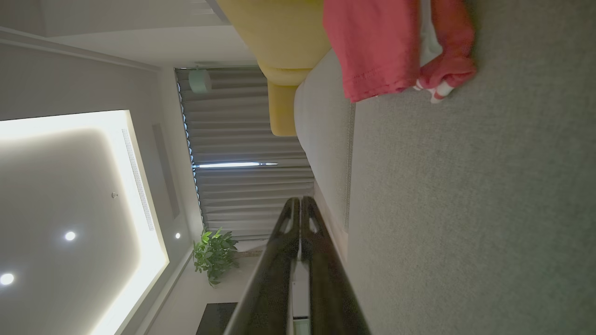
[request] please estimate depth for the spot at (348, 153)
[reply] 57.2 cm
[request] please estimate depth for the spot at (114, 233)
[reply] 261.0 cm
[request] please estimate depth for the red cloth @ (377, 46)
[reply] 18.3 cm
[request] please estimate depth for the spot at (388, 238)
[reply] 24.2 cm
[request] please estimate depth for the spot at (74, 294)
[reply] 203.3 cm
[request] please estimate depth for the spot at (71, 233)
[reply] 206.0 cm
